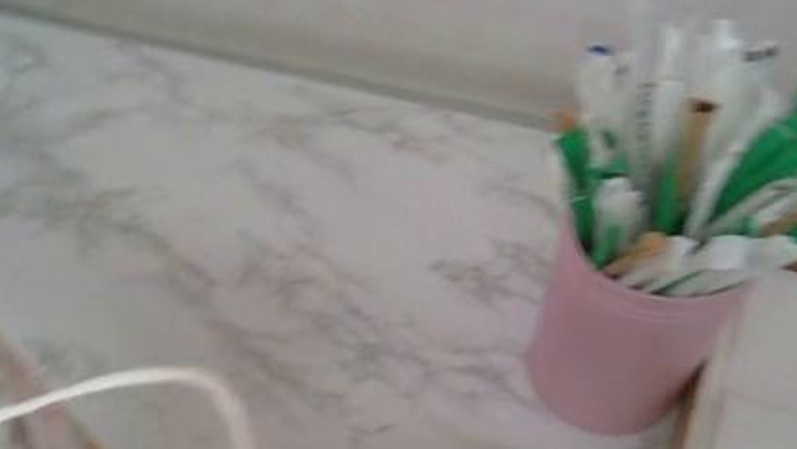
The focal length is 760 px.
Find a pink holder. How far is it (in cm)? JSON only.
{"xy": [617, 351], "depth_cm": 42.2}
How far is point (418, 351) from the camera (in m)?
0.55
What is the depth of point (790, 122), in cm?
34.8
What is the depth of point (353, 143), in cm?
65.6
